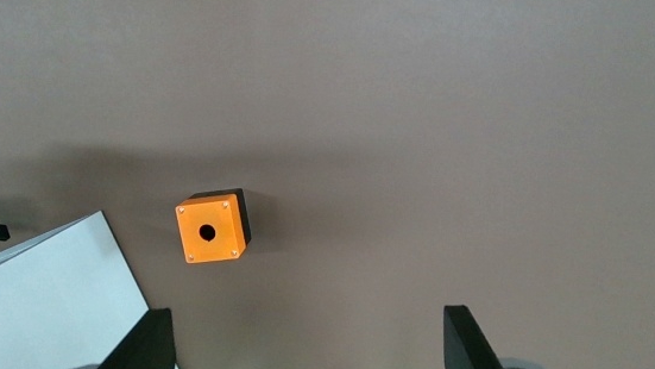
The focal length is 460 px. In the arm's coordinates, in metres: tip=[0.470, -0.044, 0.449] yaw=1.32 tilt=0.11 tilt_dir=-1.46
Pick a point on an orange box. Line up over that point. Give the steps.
Orange box: pixel (213, 220)
Going straight down, the gripper lands at: (362, 137)
Error right in the picture: about -0.187 m
Error up in the picture: about -0.097 m
Picture right, in the arm's axes = (cos(yaw), sin(yaw)) = (cos(1.32), sin(1.32)) = (0.248, 0.969)
Picture up, in the arm's axes = (-sin(yaw), cos(yaw)) = (-0.969, 0.248)
Move = error right * picture right + error up * picture up = -0.187 * (0.248, 0.969) + (-0.097) * (-0.969, 0.248) = (0.048, -0.205) m
Target = tip + move = (0.470, -0.044) + (0.048, -0.205) = (0.518, -0.249) m
Length of the move = sqrt(0.048^2 + (-0.205)^2) = 0.211 m
Already lined up (within 0.02 m)? 0.211 >= 0.02, so no
